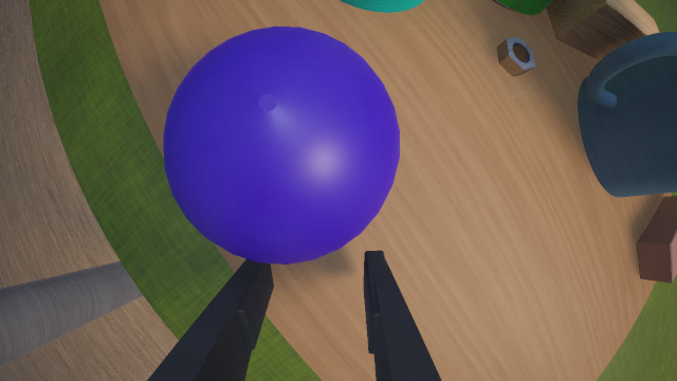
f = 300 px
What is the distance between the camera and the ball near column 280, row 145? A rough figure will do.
~5 cm.
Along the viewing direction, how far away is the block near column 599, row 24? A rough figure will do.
~11 cm.
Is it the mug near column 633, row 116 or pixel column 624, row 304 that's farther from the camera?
Pixel column 624, row 304.
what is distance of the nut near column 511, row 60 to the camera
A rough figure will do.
~12 cm.
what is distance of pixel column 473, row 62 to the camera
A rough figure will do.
~13 cm.
